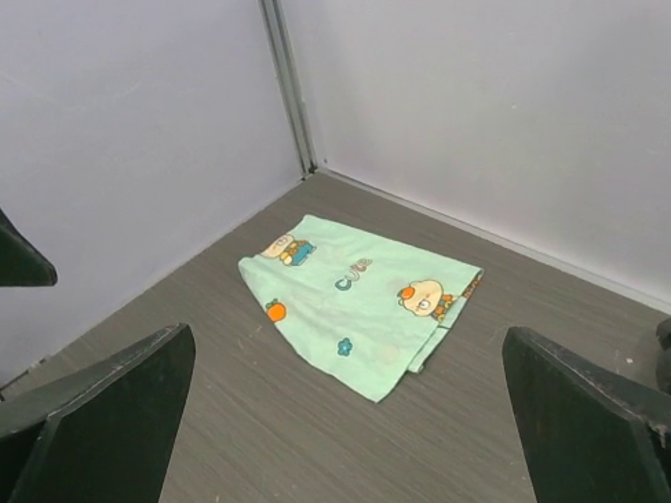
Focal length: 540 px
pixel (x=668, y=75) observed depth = 23.6 inches
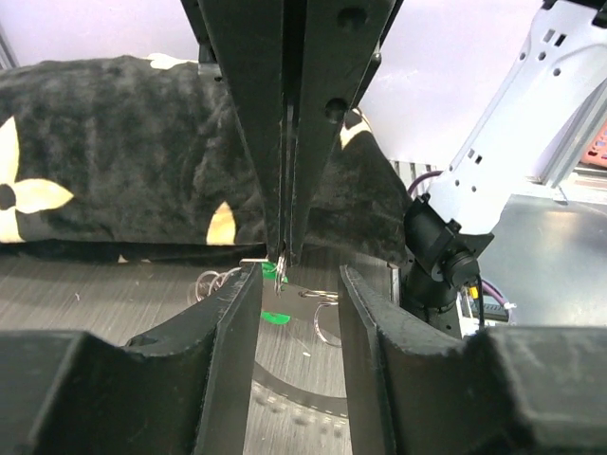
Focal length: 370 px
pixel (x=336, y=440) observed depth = 14.2 inches
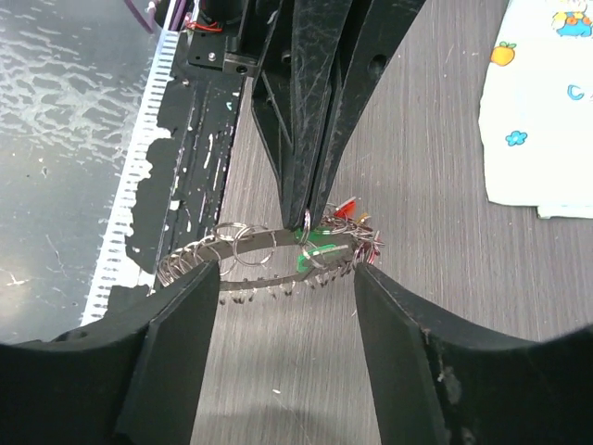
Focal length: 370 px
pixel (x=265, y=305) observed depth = 16.7 inches
